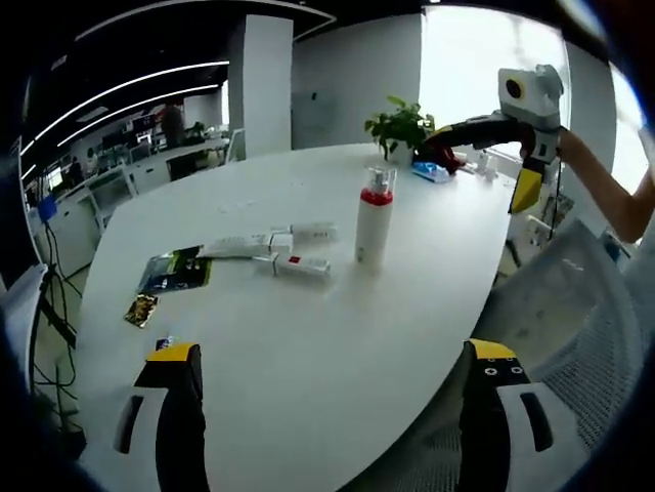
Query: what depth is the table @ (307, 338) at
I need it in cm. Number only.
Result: 24.4
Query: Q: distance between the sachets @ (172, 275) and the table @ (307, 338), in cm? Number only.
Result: 27.4
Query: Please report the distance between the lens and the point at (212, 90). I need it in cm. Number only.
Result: 365.4
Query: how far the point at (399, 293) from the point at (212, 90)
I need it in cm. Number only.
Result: 593.5
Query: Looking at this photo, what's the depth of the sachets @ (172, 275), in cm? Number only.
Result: 31.2
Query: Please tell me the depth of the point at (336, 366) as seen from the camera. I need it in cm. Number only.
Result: 21.5
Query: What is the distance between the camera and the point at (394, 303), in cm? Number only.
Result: 29.1
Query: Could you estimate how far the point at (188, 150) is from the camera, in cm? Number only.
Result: 193.0
